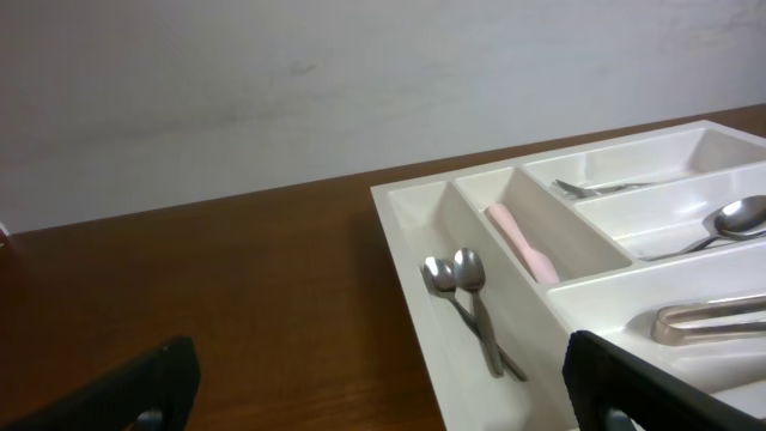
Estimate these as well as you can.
need to line the fingers up with the large spoon @ column 740, row 217, which way, left or right? right
Relative to the gripper, how far over to the left or right is the spoon handle @ column 480, row 310? I need it in inches. Just the number. Count left as positive. -3.2
How far should the end effector advance along its axis to be level with the spoon handle @ column 480, row 310? I need it in inches. Just the number. 7.4
With 8 in more along my pointing direction, would I still be short of the large spoon @ column 740, row 217? Reply YES or NO. YES
